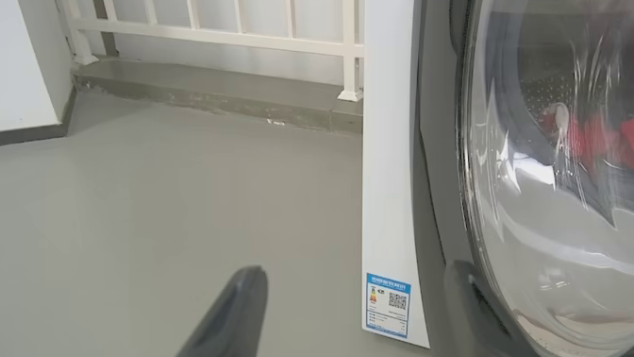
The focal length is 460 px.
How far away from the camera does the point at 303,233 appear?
907mm

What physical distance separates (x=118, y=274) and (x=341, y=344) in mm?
413

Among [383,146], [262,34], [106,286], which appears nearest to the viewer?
[383,146]

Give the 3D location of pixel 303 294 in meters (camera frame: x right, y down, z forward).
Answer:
(-0.023, 0.188, 0.751)

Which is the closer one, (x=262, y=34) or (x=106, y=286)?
(x=106, y=286)

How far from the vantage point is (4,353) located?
0.677m

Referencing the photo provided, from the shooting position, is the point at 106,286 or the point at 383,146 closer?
the point at 383,146

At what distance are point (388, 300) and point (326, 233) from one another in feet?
1.001

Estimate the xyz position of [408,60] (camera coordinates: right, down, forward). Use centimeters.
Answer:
(9.0, -11.6, 45.7)

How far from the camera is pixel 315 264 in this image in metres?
0.817

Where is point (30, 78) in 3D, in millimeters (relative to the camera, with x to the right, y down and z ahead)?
(-760, -264, 1312)

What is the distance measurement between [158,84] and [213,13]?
0.974 ft

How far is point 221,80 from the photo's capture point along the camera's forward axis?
1551 millimetres

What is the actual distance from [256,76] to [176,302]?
38.63 inches

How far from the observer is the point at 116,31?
1590 mm

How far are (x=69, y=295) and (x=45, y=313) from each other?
0.043 metres

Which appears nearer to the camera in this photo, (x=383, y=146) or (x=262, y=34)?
(x=383, y=146)

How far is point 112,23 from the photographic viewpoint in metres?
1.576

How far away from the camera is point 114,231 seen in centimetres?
94.3

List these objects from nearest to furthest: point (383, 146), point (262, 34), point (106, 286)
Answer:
point (383, 146) → point (106, 286) → point (262, 34)

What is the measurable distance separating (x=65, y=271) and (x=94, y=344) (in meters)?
0.206

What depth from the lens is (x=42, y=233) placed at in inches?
37.30

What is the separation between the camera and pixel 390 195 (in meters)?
0.537
